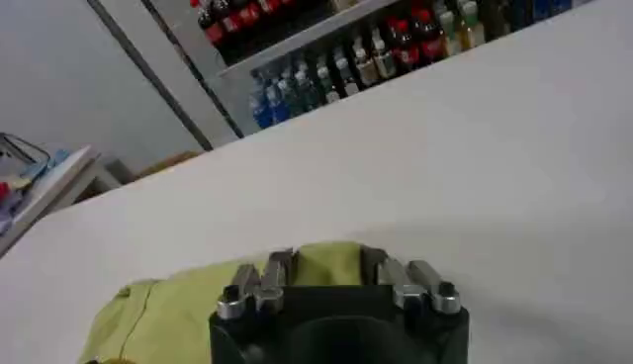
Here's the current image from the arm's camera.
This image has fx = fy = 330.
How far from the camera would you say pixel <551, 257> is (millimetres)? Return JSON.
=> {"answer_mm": 191}
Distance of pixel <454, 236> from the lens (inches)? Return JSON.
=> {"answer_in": 9.0}
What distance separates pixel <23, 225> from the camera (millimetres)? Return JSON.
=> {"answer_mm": 779}
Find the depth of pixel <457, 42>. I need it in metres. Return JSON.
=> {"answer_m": 1.054}
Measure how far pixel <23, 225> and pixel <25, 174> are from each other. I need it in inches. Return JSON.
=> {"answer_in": 14.2}
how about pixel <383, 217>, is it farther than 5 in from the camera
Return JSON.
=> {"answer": true}
